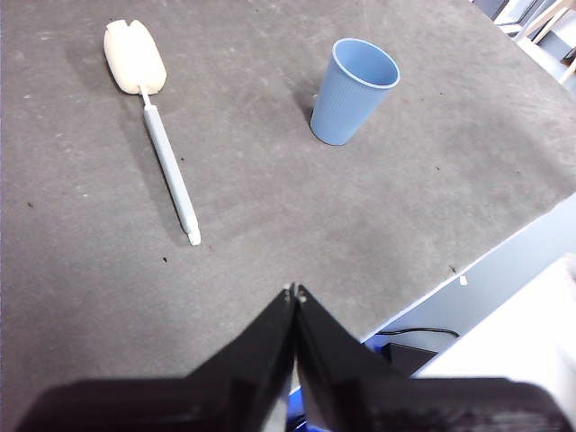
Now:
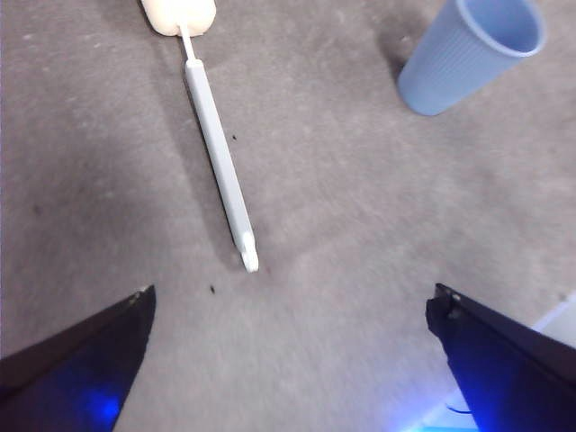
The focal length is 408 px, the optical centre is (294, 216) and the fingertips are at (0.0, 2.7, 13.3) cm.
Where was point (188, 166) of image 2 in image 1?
[146, 177]
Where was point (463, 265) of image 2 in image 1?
[368, 245]
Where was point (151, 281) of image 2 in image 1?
[117, 252]
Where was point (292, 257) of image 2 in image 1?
[228, 238]
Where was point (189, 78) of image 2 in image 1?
[146, 118]
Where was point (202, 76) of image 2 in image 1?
[157, 115]
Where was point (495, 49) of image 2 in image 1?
[366, 85]
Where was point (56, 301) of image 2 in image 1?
[43, 264]
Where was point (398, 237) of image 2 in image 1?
[314, 225]
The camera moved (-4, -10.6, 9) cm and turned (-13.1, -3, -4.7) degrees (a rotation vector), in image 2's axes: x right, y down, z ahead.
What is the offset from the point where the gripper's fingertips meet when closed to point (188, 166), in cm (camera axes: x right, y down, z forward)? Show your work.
Same point in image 1: (146, 177)
Lens distortion: small
With the camera's turn undone = (146, 177) rotated by (13.1, 3, 4.7) degrees = (170, 69)
Shift in y = 69 - 166 = -97 px
Pixels from centre = 69 - 216 = -147 px
Depth = (focal length * move down - pixels from centre * move ahead) / shift = (408 * (-10.6) - (-147) * 9) / (-97) = (-4324.8 - (-1323)) / (-97) = -3001.8 / (-97) = 30.9 cm
Right of the camera = (x - centre x) * depth / focal length = (188 - 294) * 30.9 / 408 = -8.0 cm
Down from the camera = (y - centre y) * depth / focal length = (166 - 216) * 30.9 / 408 = -3.8 cm
From the fingertips = (right, down, depth) - fingertips = (-8.0, -3.8, 30.9) - (0.0, 2.7, 13.3) = (-8.0, -6.5, 17.6) cm
Would closing now pinch that exact spot? no
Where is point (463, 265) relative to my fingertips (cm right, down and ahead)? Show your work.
Same point in image 1: (368, 245)
Lens distortion: small
With the camera's turn undone = (368, 245) rotated by (13.1, 3, 4.7) degrees = (392, 158)
Shift in y = 158 - 265 = -107 px
Pixels from centre = 158 - 216 = -58 px
Depth = (focal length * move down - pixels from centre * move ahead) / shift = (408 * (-10.6) - (-58) * 9) / (-107) = (-4324.8 - (-522)) / (-107) = -3802.8 / (-107) = 35.5 cm
Right of the camera = (x - centre x) * depth / focal length = (463 - 294) * 35.5 / 408 = 14.7 cm
Down from the camera = (y - centre y) * depth / focal length = (265 - 216) * 35.5 / 408 = 4.3 cm
From the fingertips = (right, down, depth) - fingertips = (14.7, 4.3, 35.5) - (0.0, 2.7, 13.3) = (14.7, 1.6, 22.2) cm
Would closing now pinch that exact spot? no
